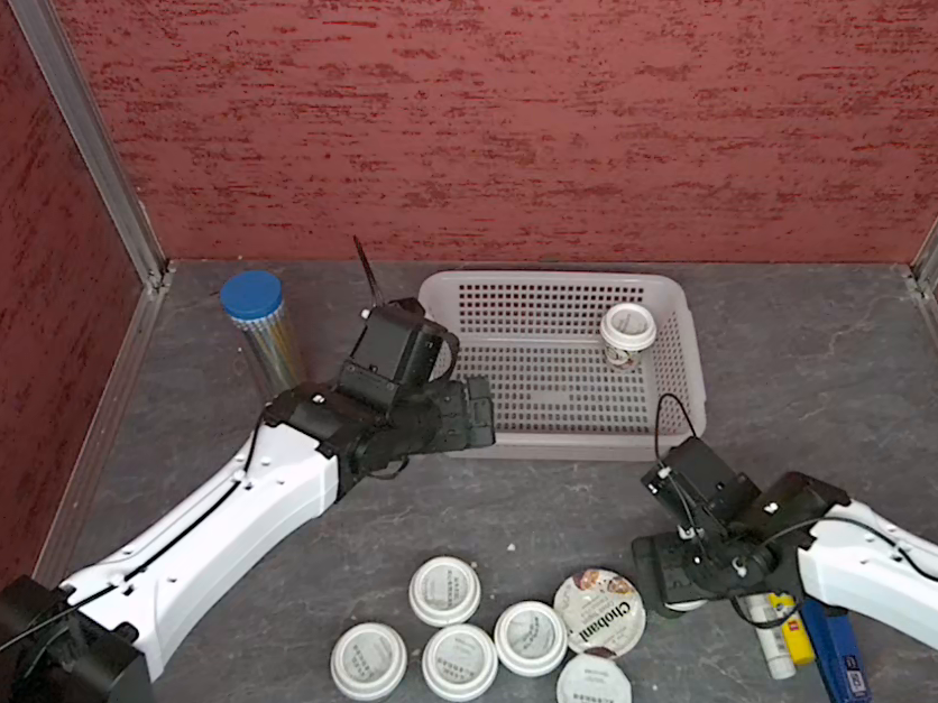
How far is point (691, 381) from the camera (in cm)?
98.0
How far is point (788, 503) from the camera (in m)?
0.605
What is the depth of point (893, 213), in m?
1.200
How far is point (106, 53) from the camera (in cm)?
99.8
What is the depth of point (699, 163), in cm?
112.7
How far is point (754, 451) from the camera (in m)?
1.040
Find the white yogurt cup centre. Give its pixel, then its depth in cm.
(532, 637), 82.0 cm
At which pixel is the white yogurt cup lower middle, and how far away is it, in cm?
(459, 662), 80.0 cm
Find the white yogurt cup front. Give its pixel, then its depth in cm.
(591, 694), 78.2 cm
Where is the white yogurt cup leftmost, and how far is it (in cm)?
(369, 662), 80.1 cm
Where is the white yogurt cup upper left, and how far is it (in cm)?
(442, 591), 84.6 cm
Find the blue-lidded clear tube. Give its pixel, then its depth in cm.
(255, 298), 91.1 cm
